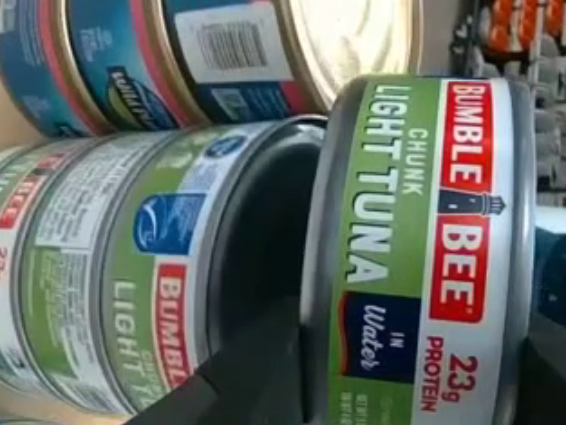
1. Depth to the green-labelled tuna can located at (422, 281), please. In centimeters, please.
8.4 cm
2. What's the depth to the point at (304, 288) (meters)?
0.092 m
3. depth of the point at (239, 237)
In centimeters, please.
12.1 cm
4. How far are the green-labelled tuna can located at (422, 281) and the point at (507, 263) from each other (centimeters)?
1.3 cm
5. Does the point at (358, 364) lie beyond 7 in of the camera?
no
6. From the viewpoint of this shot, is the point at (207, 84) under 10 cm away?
no
